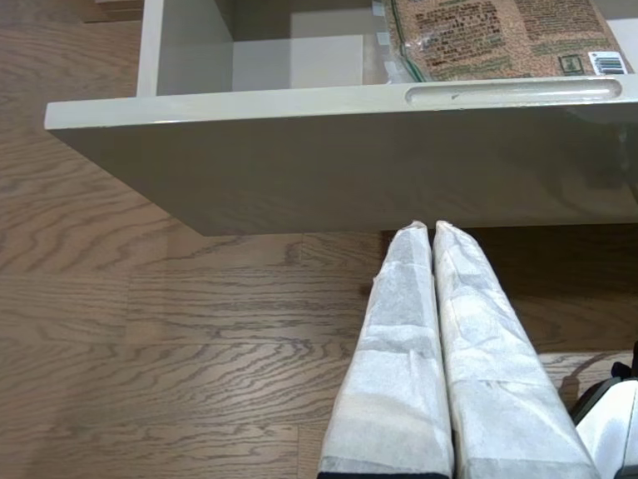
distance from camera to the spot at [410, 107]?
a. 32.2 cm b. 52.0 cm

a

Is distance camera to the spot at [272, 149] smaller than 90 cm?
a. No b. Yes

b

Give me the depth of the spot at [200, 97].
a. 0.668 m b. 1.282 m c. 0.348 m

c

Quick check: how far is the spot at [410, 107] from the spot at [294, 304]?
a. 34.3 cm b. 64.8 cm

b

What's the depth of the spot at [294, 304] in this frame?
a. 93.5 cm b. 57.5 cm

a

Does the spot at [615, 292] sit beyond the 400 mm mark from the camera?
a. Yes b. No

a

